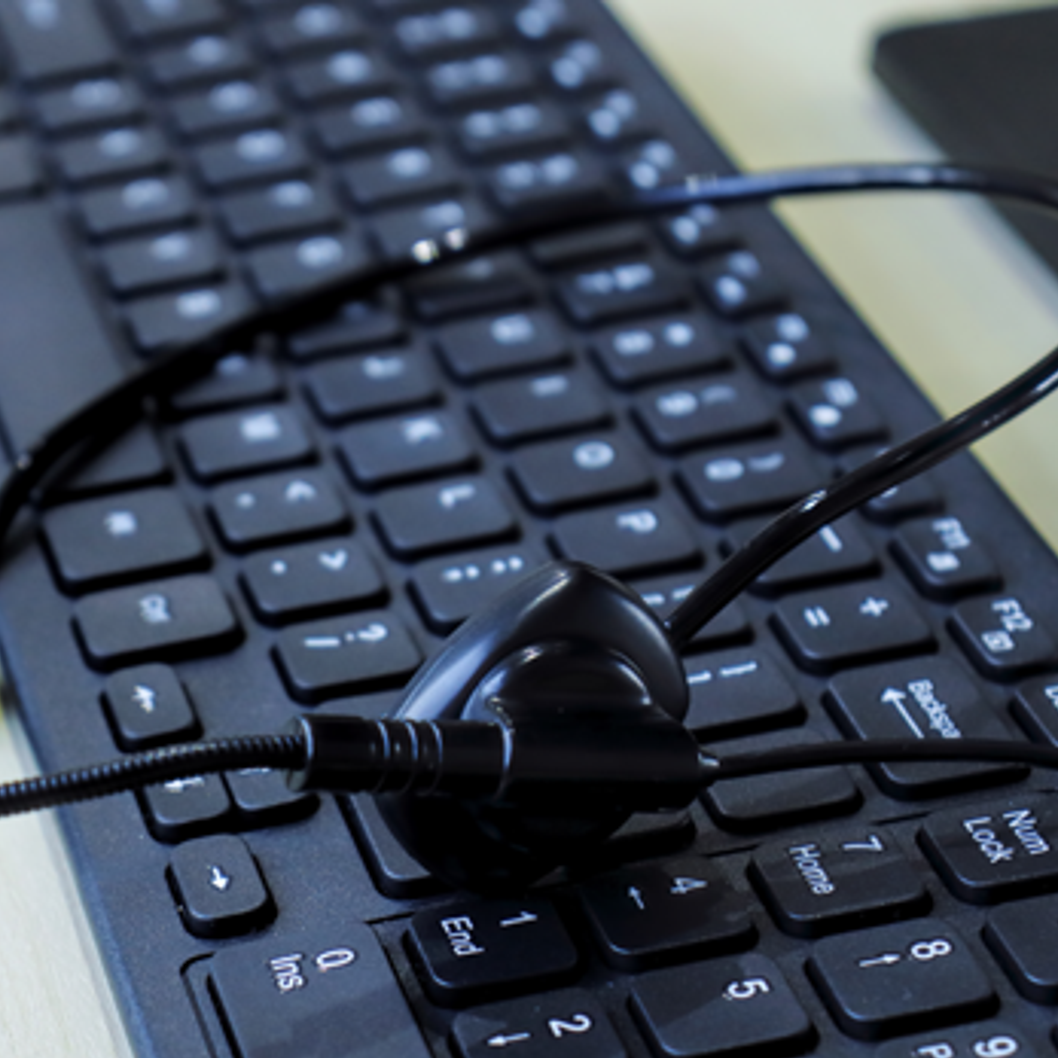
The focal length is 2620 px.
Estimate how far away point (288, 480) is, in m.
0.305
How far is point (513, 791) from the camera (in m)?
0.242
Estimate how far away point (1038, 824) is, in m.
0.259
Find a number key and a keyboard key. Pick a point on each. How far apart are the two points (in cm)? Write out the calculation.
Number key: at (900, 980), depth: about 24.5 cm
Keyboard key: at (324, 1041), depth: about 24.3 cm
Gap in the image plane: about 5.4 cm
Depth gap = 24.5 - 24.3 = 0.2 cm
Distance = sqrt(gap in the image plane^2 + depth gap^2) = sqrt(5.4^2 + 0.2^2) = 5.4 cm
